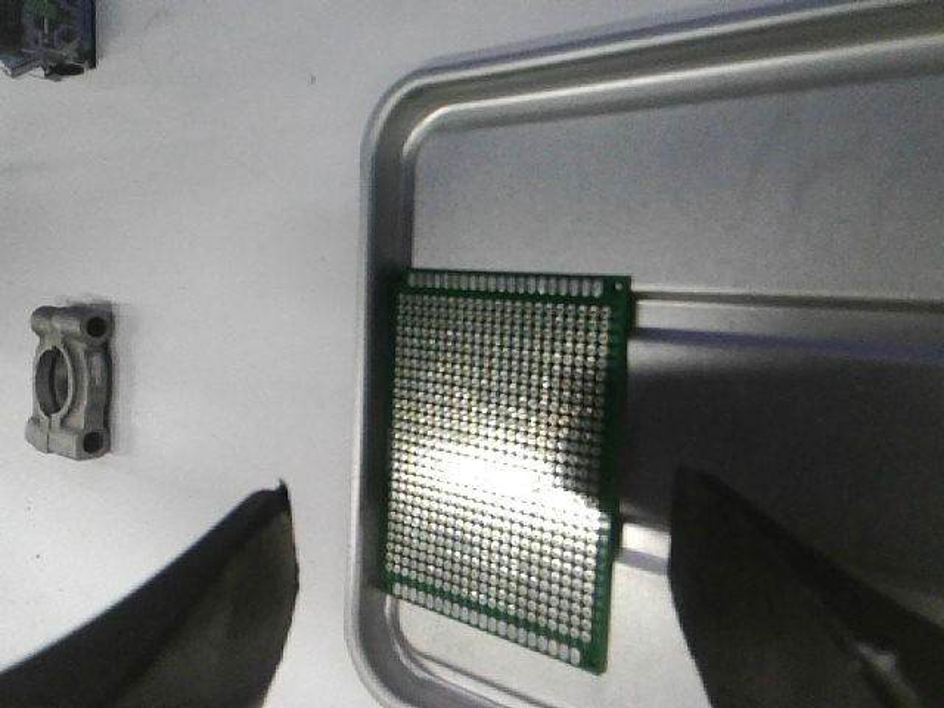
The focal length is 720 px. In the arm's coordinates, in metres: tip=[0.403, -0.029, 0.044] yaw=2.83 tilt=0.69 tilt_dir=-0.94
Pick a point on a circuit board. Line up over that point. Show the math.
Circuit board: pixel (509, 372)
Where the gripper would land: (586, 496)
Offset right in the image: about -0.017 m
Offset up in the image: about 0.025 m
Image right, in the arm's axes = (cos(yaw), sin(yaw)) = (cos(2.83), sin(2.83)) = (-0.952, 0.307)
Image up, in the arm's axes = (-sin(yaw), cos(yaw)) = (-0.307, -0.952)
Move = offset right * image right + offset up * image up = -0.017 * (-0.952, 0.307) + 0.025 * (-0.307, -0.952) = (0.009, -0.029) m
Goal = tip + move = (0.403, -0.029) + (0.009, -0.029) = (0.412, -0.058) m
Distance to move = sqrt(0.009^2 + (-0.029)^2) = 0.030 m
Lined up to begin with (within 0.02 m)? 0.030 >= 0.02, so no
